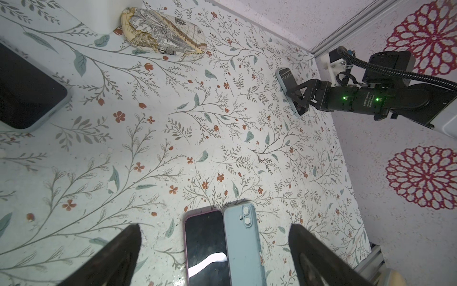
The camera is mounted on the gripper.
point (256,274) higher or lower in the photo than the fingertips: Lower.
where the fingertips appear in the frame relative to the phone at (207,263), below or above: Above.
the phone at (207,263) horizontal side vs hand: Left.
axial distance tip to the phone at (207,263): 8.1 centimeters.
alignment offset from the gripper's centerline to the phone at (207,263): Left: 1.6 centimeters / down: 18.5 centimeters.
